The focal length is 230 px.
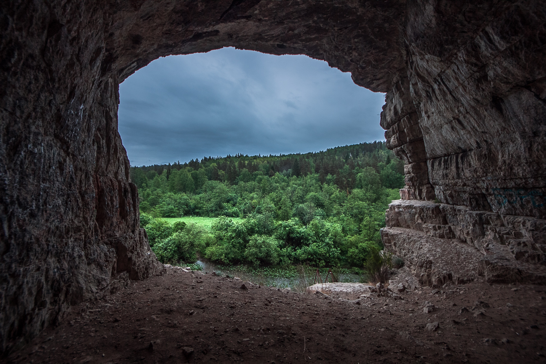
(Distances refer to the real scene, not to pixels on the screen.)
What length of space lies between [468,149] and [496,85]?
280 cm

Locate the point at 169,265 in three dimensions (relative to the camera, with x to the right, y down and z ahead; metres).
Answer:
(-4.05, 3.26, 8.90)

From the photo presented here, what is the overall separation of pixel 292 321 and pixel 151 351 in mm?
2483

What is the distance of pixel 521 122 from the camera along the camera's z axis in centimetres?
525

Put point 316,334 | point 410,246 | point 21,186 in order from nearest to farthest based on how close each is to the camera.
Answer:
point 21,186 → point 316,334 → point 410,246

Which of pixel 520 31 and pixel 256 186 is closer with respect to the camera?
pixel 520 31

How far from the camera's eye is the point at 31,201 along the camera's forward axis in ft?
9.25

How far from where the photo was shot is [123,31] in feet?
16.1

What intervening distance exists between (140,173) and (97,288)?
77562 mm

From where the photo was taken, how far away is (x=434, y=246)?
28.1 ft

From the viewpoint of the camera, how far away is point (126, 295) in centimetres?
459

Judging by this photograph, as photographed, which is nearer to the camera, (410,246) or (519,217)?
(519,217)

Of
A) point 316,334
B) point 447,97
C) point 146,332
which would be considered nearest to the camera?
point 146,332

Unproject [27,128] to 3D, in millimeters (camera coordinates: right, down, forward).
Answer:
(-2983, -649, 2766)

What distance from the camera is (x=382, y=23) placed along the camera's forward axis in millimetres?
7328

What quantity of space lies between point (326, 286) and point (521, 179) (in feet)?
26.6

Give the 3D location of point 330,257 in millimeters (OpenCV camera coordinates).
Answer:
(5844, 7691, 23141)

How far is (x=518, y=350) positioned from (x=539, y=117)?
183 inches

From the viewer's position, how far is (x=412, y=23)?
622 centimetres

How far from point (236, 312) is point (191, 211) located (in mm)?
36914

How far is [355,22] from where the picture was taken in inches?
290

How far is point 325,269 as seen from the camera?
21.9 m

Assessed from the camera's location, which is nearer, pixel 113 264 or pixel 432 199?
pixel 113 264
